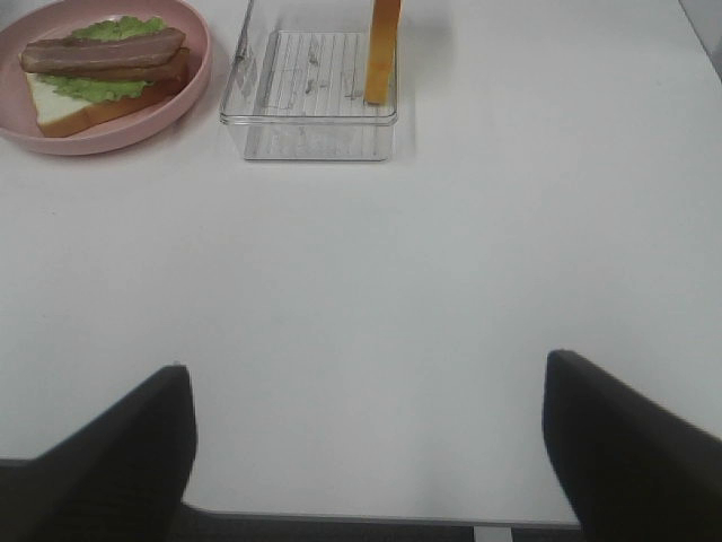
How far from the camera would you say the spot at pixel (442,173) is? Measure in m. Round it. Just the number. 0.44
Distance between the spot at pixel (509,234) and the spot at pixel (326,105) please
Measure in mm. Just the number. 195
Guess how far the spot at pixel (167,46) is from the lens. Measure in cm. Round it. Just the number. 48
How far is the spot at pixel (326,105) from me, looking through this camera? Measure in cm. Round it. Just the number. 49
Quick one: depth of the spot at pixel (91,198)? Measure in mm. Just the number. 431
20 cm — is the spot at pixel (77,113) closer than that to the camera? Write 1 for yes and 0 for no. 0
